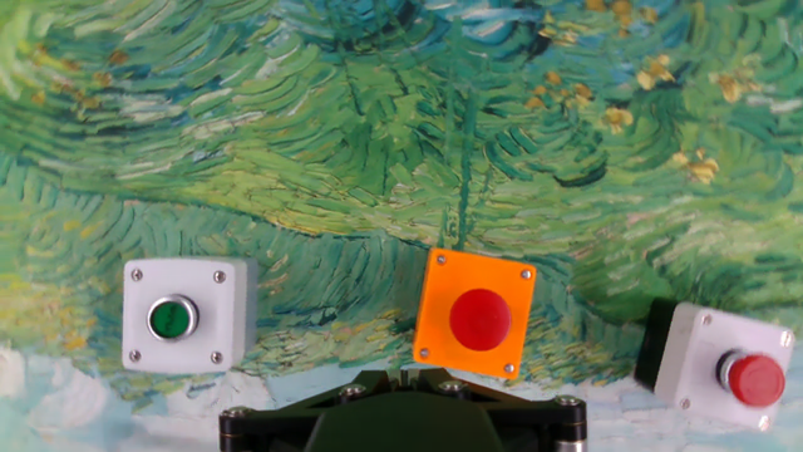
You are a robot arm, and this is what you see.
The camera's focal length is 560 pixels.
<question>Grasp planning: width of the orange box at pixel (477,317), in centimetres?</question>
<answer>7.3 cm</answer>
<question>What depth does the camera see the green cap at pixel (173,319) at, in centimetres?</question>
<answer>36.0 cm</answer>
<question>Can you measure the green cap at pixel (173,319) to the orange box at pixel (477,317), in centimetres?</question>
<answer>19.3 cm</answer>
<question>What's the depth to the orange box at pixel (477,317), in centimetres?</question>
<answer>36.2 cm</answer>
